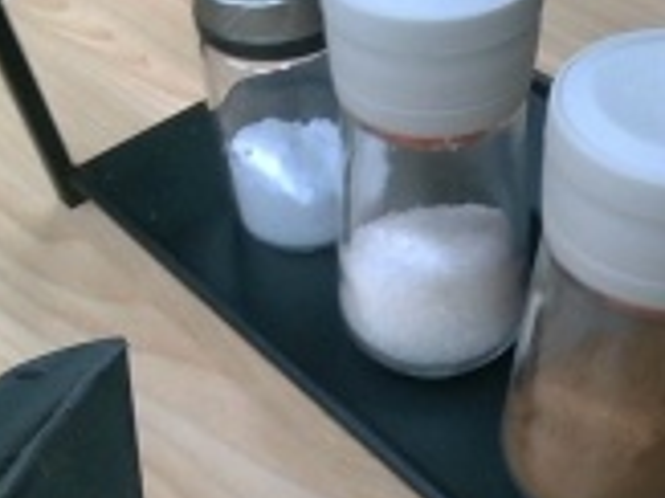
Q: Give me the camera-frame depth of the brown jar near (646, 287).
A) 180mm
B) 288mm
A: A
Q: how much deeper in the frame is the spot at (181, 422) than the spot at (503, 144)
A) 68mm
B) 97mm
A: A
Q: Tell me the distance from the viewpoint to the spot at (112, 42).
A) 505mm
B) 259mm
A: A
